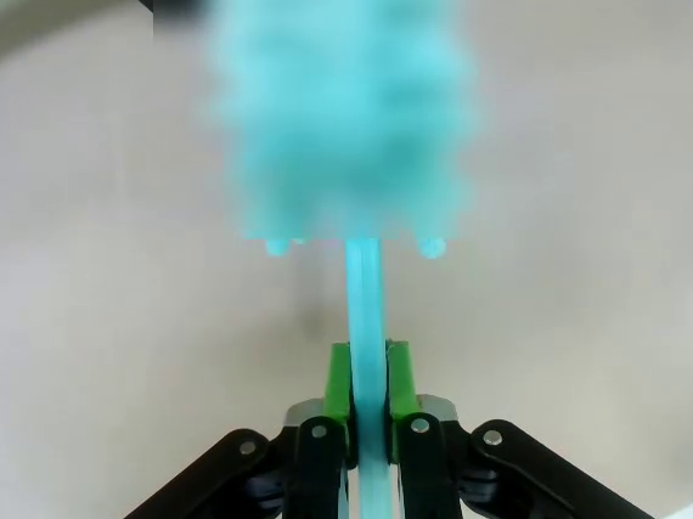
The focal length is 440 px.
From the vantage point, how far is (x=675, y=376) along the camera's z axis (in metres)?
0.239

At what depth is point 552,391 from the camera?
0.782ft

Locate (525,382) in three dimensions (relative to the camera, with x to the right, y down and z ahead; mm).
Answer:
(104, 72, 237)

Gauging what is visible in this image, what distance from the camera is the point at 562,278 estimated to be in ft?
0.745

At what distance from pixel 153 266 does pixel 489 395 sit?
0.202 m

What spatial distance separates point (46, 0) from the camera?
19.9cm

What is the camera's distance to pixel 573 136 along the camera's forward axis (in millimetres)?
215

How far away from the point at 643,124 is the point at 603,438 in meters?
0.204

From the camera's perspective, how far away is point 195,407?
0.239 meters

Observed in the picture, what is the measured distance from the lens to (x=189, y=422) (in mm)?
241

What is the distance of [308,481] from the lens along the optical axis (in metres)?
0.087

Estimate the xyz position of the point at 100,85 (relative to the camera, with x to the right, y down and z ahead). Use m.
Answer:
(-0.140, -0.097, 0.210)

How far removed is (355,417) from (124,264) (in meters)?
0.170

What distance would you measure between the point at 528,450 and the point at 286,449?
0.193ft

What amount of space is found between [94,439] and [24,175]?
0.175 metres

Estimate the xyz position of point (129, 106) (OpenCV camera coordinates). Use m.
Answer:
(-0.119, -0.083, 0.212)

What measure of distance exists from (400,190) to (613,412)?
9.62 inches

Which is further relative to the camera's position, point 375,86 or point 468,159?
point 468,159

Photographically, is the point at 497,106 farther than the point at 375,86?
Yes

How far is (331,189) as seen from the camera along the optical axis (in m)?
0.101
